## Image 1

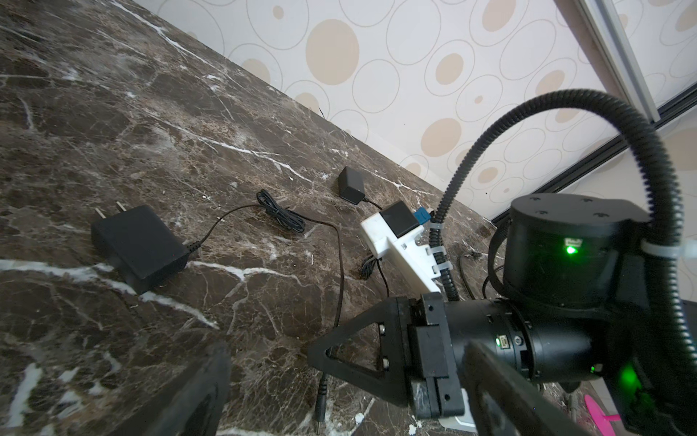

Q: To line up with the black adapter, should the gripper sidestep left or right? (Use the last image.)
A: left
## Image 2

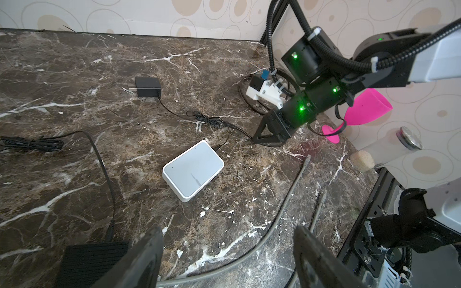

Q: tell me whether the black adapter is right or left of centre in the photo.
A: left
